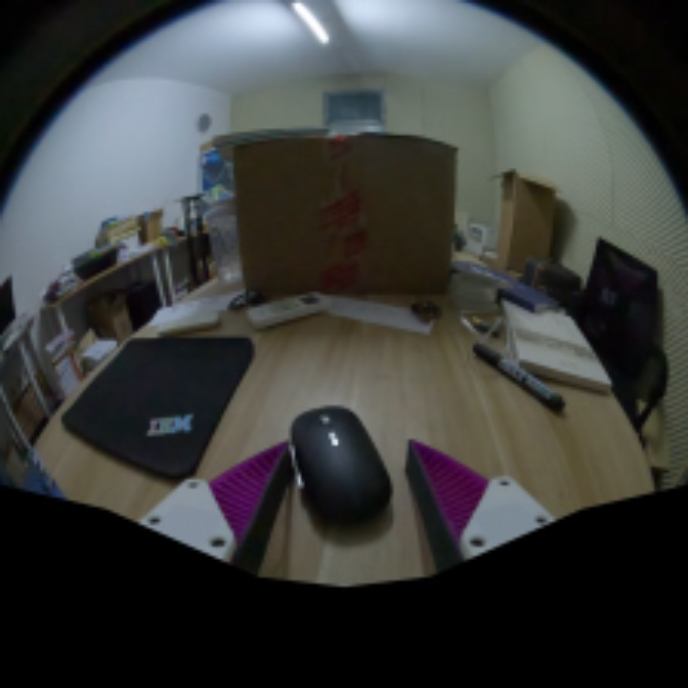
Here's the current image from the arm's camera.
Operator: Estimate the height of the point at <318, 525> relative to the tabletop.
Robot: around 0.000m
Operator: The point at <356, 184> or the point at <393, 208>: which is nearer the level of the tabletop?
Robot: the point at <393, 208>
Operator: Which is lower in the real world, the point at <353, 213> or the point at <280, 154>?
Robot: the point at <353, 213>
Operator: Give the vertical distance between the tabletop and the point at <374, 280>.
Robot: around 0.029m
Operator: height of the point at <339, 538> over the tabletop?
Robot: around 0.000m
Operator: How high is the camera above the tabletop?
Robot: around 0.176m
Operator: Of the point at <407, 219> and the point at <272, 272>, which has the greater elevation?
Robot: the point at <407, 219>
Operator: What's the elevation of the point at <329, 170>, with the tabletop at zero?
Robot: around 0.235m
